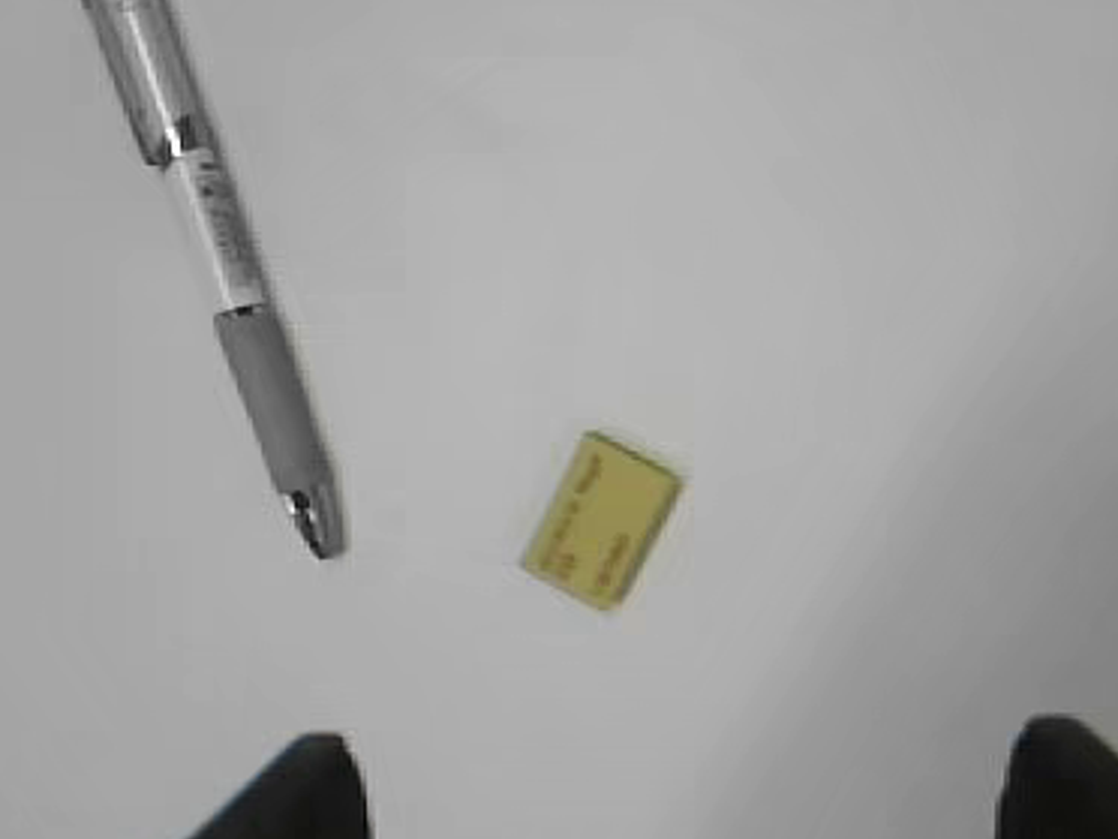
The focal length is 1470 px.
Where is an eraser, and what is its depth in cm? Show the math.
Location: (611, 509)
Edge pixels: (567, 591), (637, 451)
Size in the image = √((637 − 567)² + (591 − 451)²) = 157 px
True size ≈ 3.3 cm
Depth = focal length × true size / size in the image = 1470 × 3.3 / 157 = 30.9 cm
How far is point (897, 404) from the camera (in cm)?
30.6
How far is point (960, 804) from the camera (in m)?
0.316
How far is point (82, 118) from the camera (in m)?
0.311
